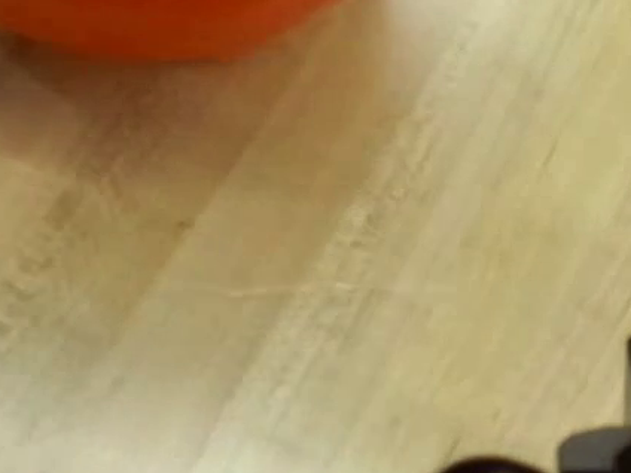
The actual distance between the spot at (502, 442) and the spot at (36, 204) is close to 11.1 centimetres.
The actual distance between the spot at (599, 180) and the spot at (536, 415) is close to 6.1 centimetres.
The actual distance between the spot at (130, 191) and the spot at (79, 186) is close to 1.0 centimetres.
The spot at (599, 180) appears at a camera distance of 25.9 centimetres.
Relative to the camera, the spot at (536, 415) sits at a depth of 23.8 centimetres.
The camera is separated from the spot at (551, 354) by 24.3 centimetres.
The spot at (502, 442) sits 23.5 centimetres from the camera.
